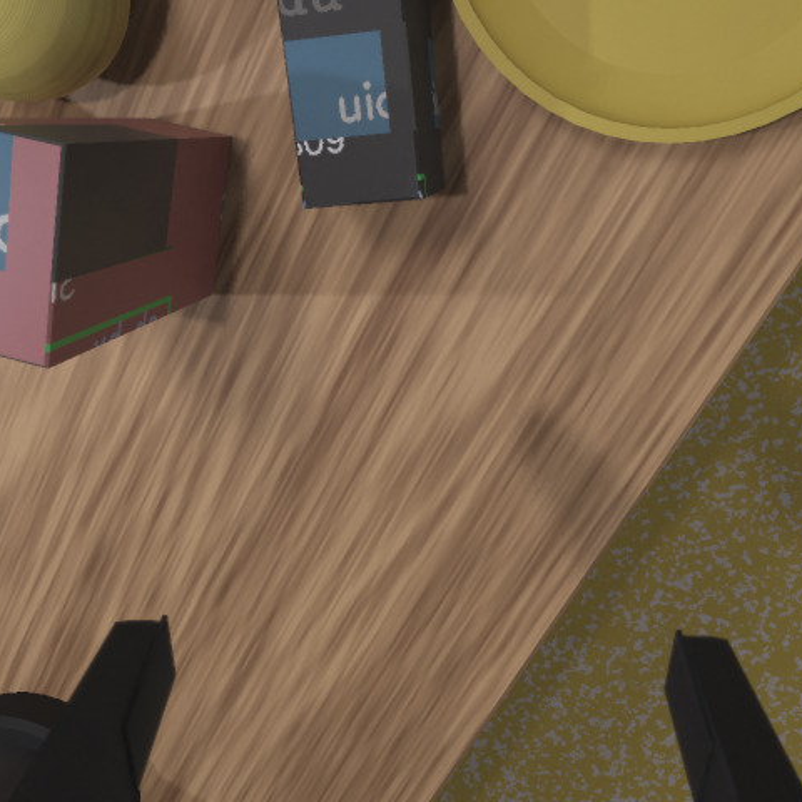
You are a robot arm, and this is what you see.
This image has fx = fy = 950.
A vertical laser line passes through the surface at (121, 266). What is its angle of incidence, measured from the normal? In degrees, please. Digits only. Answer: 90
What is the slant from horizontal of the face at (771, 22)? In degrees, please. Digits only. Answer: 0
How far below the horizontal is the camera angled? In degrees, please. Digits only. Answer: 70
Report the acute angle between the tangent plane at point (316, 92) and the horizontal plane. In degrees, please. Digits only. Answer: 0
